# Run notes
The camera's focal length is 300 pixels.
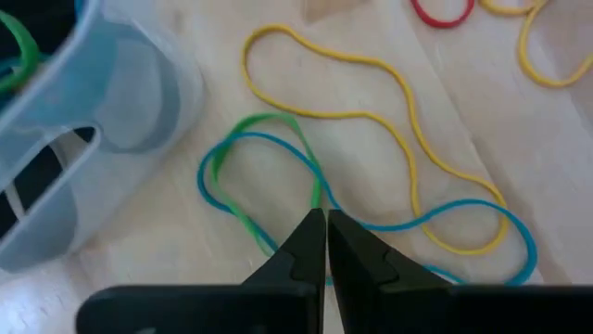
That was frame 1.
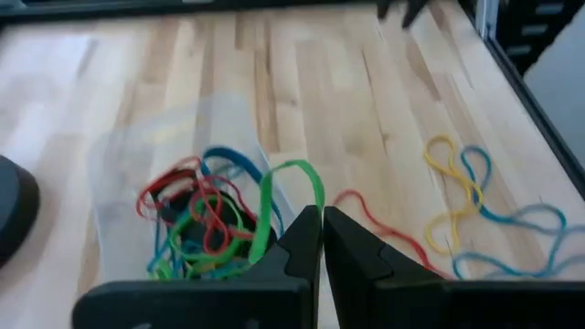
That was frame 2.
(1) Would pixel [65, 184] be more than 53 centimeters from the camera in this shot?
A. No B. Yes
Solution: A. No
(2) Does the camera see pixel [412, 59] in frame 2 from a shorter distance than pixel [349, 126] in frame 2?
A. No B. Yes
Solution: A. No
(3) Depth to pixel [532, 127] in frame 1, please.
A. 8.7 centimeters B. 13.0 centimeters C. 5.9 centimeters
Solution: B. 13.0 centimeters
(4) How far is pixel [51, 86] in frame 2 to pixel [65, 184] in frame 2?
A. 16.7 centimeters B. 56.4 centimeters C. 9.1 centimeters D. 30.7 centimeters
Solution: A. 16.7 centimeters
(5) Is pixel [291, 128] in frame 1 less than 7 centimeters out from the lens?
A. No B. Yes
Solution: A. No
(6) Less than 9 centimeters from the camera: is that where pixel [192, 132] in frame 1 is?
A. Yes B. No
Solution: B. No
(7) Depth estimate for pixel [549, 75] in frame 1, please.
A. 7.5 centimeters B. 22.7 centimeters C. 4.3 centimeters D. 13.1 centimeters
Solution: D. 13.1 centimeters
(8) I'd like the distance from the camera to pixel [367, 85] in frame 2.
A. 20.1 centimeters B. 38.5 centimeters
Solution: B. 38.5 centimeters
